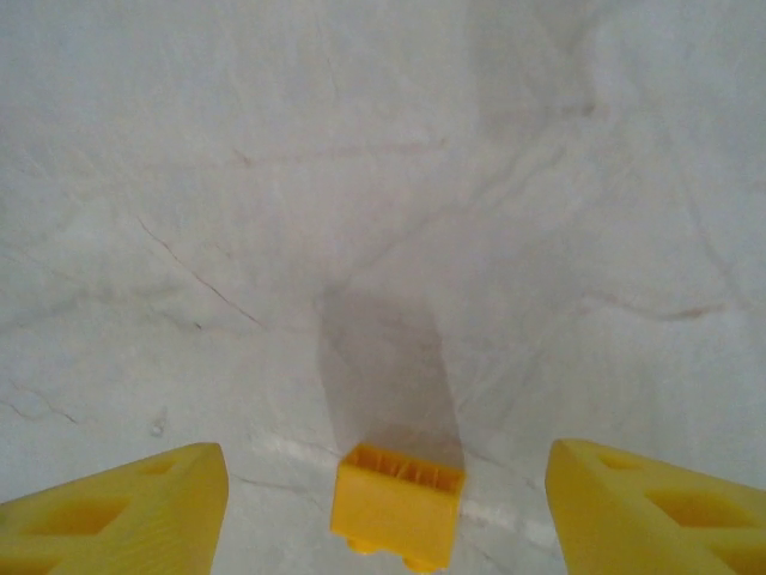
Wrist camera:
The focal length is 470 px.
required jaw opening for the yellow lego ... 3.1cm
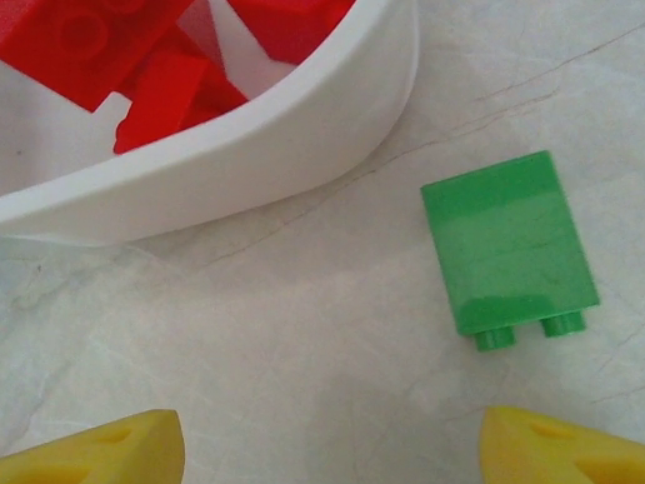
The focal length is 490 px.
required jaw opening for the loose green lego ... 3.2cm
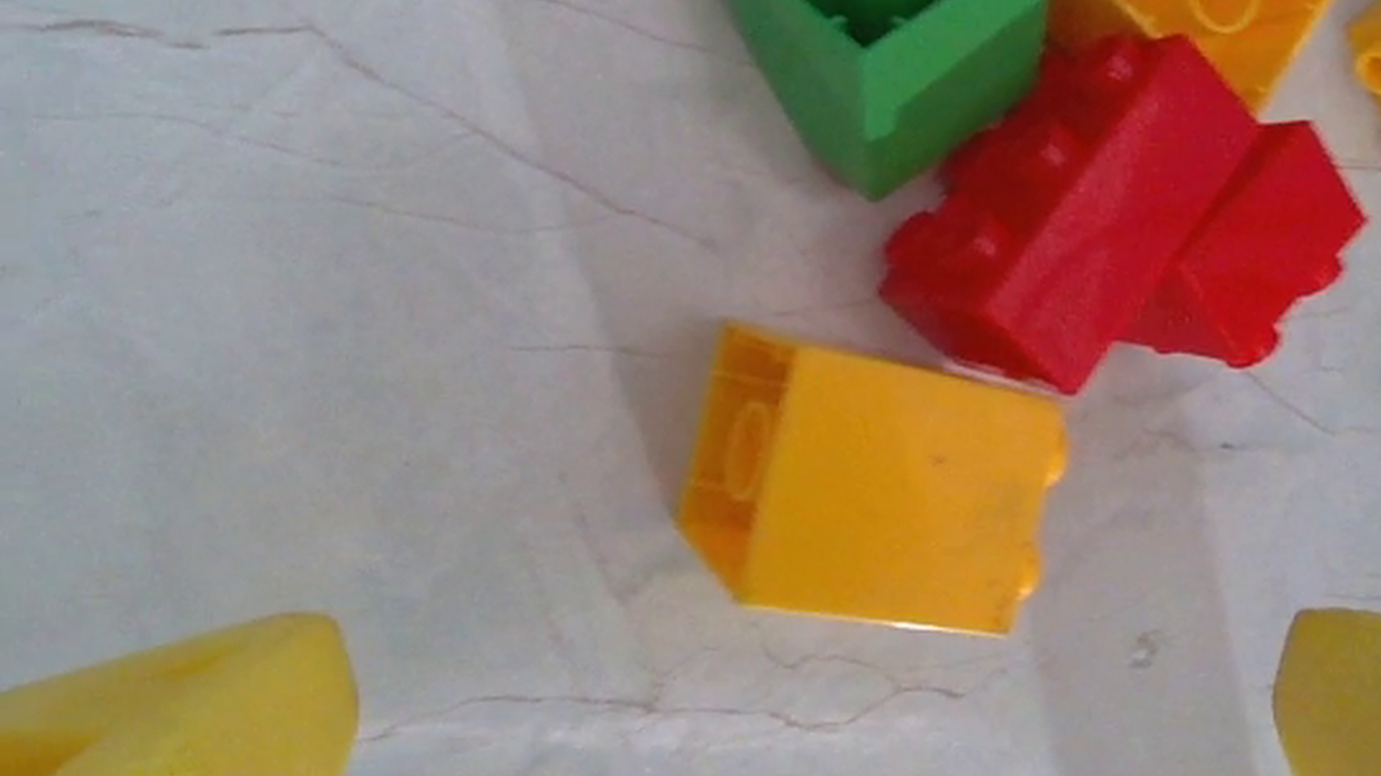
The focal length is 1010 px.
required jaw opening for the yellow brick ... 3.1cm
